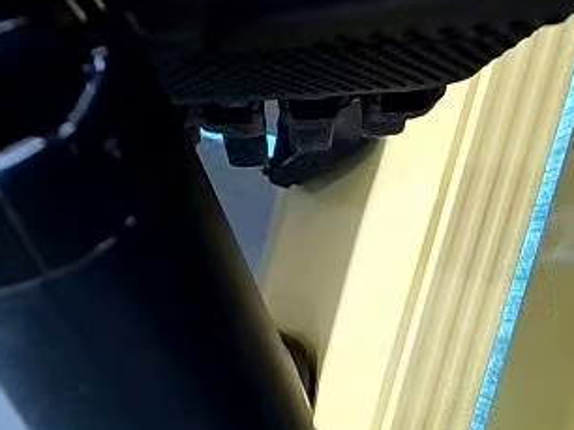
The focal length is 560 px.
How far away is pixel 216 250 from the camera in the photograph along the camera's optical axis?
0.061 meters

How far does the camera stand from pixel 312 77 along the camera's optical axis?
7.5 centimetres

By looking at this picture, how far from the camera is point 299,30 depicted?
62 millimetres

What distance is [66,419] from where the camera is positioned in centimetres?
5.8

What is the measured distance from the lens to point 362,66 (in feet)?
0.238

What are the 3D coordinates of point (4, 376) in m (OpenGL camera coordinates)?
(-0.030, -0.017, -0.056)

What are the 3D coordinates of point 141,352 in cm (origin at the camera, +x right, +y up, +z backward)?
(-1.5, -1.4, -5.6)

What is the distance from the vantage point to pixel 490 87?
0.951ft

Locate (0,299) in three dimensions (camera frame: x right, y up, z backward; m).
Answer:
(-0.027, -0.008, -0.051)

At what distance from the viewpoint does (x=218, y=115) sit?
102 millimetres

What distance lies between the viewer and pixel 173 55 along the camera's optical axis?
65 mm

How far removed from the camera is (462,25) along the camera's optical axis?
0.063 metres

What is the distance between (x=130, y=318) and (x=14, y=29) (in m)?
0.027
